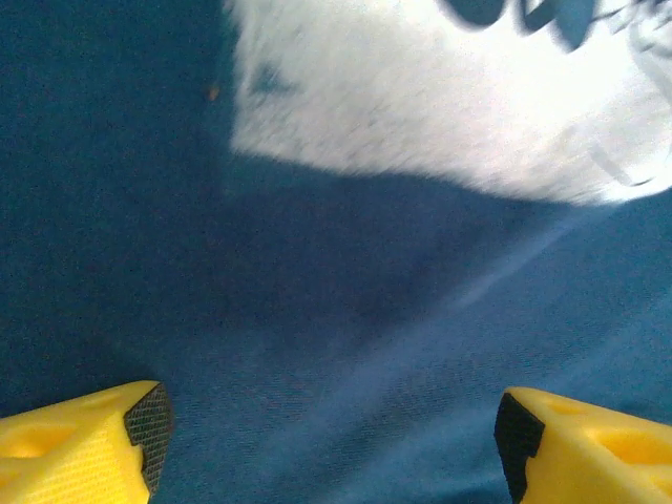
hand move to the wrinkled dark navy cloth t-shirt at (334,328) (m; use signs: + is left and up and forward): 0.00, 0.01, 0.02
